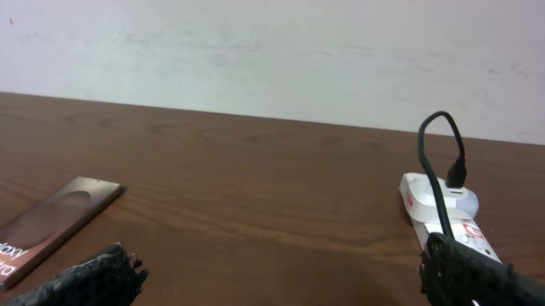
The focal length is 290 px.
> Distance from the end of the fingers to the black plug, please. Report lengths in cm.
It's 31.7 centimetres.
> In the direction the gripper is pointing, how far off is the phone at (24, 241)? Report lengths in cm.
16.7 centimetres.
> Is the phone to the gripper's left or to its right?
Going by the photo, left.
